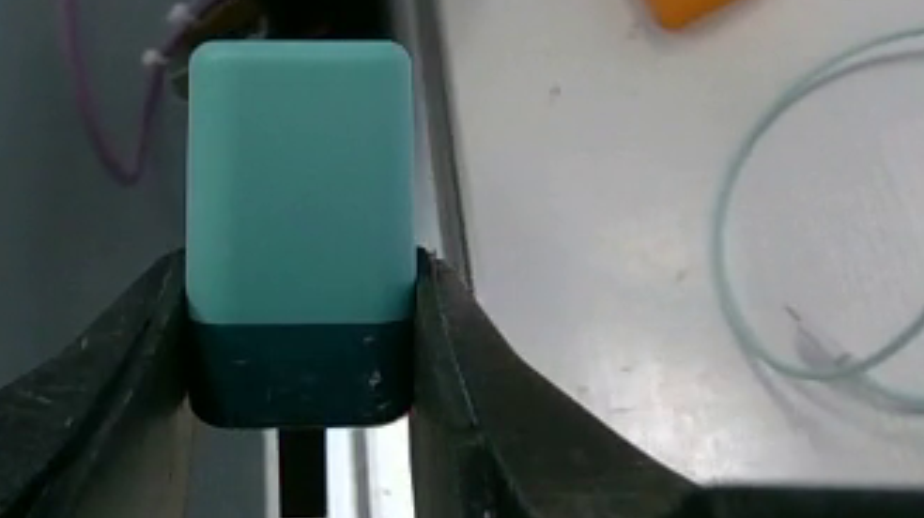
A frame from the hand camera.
<question>Without touching the camera, which way should the teal charger near column 302, row 243 be moved sideways so that it's centred horizontally in the frame? Format: JSON</question>
<answer>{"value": "right"}</answer>
<question>Would a finger opening of 10 millimeters be wide enough for the teal charger near column 302, row 243? Format: JSON</question>
<answer>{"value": false}</answer>
